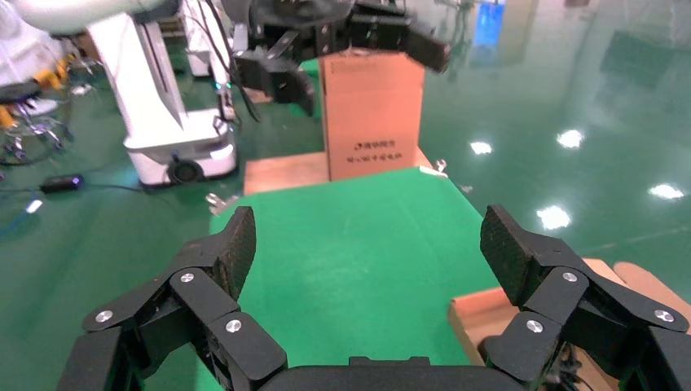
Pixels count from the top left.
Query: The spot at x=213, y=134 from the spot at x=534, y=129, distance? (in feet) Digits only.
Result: 6.5
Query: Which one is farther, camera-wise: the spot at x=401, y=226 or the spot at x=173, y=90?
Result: spot at x=173, y=90
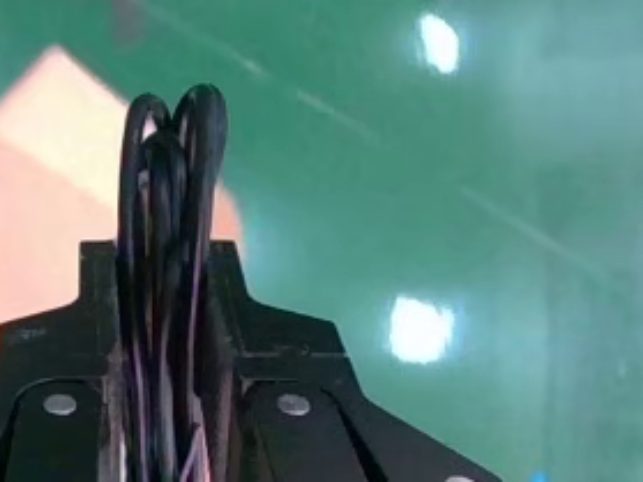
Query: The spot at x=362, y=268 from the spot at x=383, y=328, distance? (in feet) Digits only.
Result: 0.4
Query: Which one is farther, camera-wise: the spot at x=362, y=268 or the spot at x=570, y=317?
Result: spot at x=570, y=317
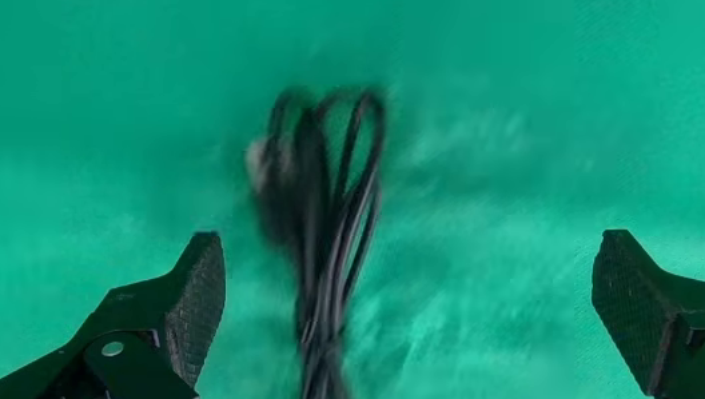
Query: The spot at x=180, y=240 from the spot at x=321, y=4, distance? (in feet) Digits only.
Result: 0.3
